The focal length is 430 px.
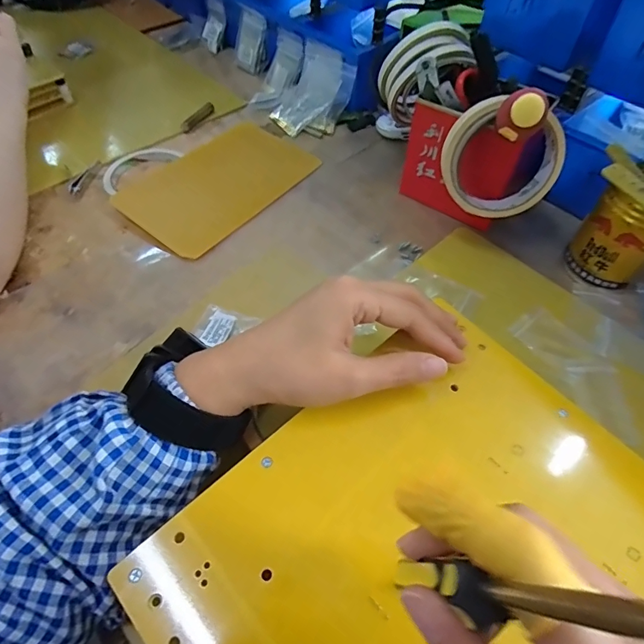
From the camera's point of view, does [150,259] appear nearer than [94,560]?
No

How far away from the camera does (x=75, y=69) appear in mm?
595

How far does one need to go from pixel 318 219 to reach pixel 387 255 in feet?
0.263

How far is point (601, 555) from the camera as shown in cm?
21.5

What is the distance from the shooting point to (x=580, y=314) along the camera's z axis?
1.167 feet

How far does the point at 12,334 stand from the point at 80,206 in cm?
15.7

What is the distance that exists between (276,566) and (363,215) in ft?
1.070

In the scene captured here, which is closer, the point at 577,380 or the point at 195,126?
the point at 577,380

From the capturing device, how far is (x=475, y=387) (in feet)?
0.865

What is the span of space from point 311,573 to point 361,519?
0.113ft

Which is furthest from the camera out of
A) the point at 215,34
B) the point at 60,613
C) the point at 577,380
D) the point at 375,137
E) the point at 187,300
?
the point at 215,34

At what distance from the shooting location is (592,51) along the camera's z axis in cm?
36.5

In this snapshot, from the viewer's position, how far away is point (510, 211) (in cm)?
36.5

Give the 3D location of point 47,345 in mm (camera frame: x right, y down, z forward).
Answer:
(-216, 18, 339)

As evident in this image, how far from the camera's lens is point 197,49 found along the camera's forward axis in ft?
2.161

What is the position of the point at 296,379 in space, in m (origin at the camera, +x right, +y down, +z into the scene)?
(-0.013, 0.030, 0.222)

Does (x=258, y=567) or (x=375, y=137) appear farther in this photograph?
(x=375, y=137)

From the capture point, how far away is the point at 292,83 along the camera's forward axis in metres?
0.557

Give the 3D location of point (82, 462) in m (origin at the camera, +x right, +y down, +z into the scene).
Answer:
(-0.118, 0.070, 0.213)

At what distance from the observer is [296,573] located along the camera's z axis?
8.05 inches

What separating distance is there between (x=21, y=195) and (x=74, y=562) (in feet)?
1.196

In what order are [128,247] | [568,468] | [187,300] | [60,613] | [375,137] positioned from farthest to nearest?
[375,137] > [128,247] > [187,300] > [568,468] > [60,613]

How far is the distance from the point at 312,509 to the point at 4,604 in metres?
0.148
